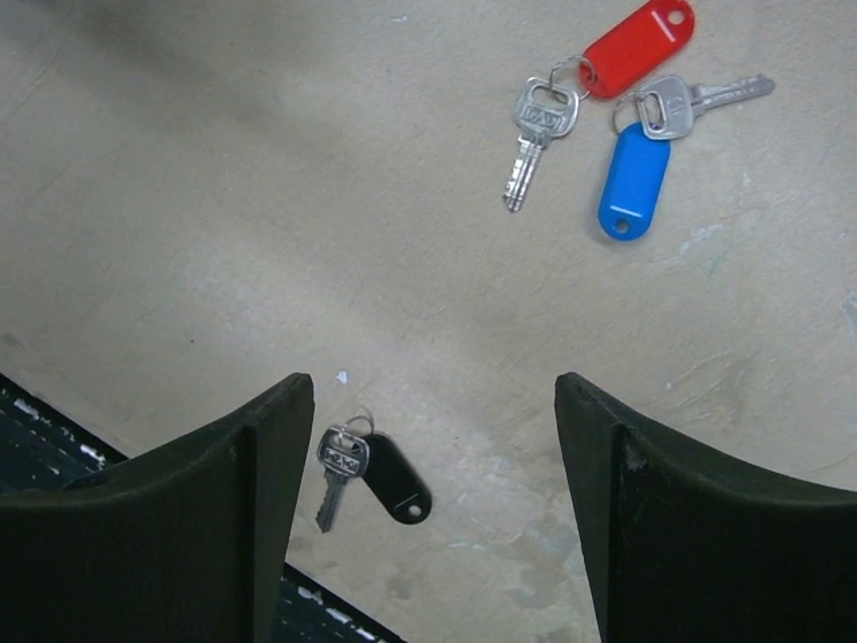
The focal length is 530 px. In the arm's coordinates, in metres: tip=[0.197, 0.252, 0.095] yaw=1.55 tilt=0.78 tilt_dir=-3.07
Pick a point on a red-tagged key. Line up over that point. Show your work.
Red-tagged key: pixel (643, 40)
Spot straight below the gripper: (452, 341)
Error right in the picture ~ 0.075 m
Error up in the picture ~ 0.121 m
Picture right, in the arm's axes = (cos(yaw), sin(yaw)) = (cos(1.55), sin(1.55)) = (0.021, 1.000)
Picture up, in the arm's axes = (-sin(yaw), cos(yaw)) = (-1.000, 0.021)
Move = error right * picture right + error up * picture up = 0.075 * (0.021, 1.000) + 0.121 * (-1.000, 0.021) = (-0.119, 0.078) m
New position = tip + move = (0.197, 0.252) + (-0.119, 0.078) = (0.078, 0.330) m
Length of the move = sqrt((-0.119)**2 + 0.078**2) = 0.142 m
Lined up already (within 0.02 m)? 0.142 >= 0.02, so no
